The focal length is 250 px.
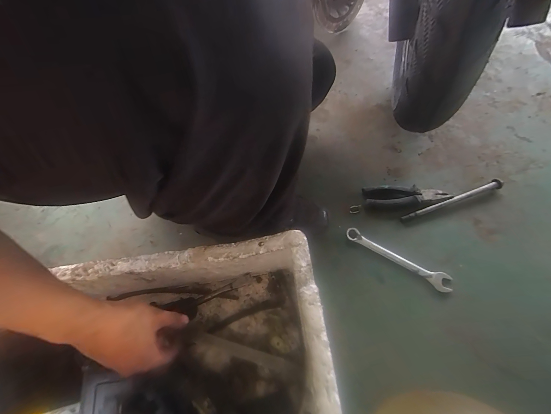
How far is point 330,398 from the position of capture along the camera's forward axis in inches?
10.65

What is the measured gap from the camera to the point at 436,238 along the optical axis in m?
0.494

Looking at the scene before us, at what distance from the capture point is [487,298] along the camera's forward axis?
43.8cm

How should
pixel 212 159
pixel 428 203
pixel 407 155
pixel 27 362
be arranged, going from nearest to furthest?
pixel 212 159 → pixel 27 362 → pixel 428 203 → pixel 407 155

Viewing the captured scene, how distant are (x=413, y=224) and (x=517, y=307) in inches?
8.11

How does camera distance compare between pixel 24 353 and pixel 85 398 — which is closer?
pixel 85 398

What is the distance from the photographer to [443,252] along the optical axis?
0.484m

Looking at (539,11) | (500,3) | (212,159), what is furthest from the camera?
(539,11)

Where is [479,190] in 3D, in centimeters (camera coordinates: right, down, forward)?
(42.2, -3.4, 52.2)

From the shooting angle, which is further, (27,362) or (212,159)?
(27,362)

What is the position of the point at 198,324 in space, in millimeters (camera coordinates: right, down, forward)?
(-132, 202, 433)

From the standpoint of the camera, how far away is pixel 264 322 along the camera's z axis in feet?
1.394

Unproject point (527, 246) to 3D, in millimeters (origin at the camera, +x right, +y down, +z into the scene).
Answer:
(474, 74, 476)

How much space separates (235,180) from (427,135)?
615 millimetres

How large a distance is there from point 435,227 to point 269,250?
359 millimetres

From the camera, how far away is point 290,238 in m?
0.355

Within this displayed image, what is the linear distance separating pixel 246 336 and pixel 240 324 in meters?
0.022

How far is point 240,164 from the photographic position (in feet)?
0.495

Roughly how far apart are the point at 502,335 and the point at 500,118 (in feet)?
1.650

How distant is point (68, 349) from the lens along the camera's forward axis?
16.08 inches

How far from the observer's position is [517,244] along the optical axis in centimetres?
47.9

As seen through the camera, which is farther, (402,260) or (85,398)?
(402,260)

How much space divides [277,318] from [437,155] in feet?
1.651
